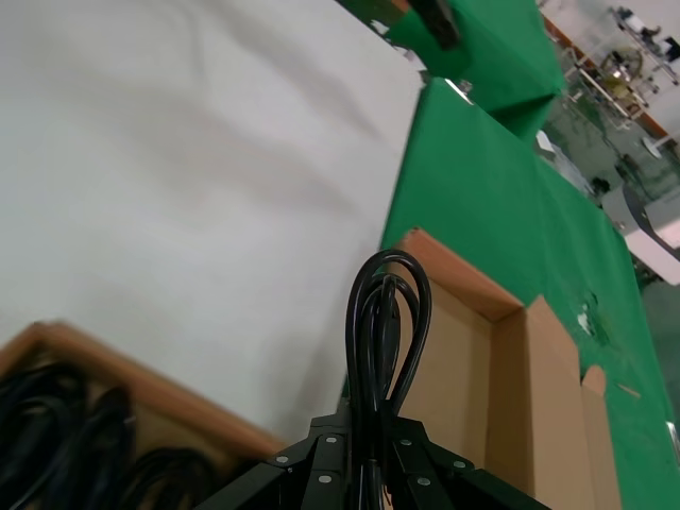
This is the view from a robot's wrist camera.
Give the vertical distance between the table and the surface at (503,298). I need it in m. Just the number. 0.043
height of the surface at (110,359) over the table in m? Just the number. 0.053
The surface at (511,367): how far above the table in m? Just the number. 0.029
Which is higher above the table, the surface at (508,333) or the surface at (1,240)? surface at (508,333)
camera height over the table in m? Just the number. 0.317
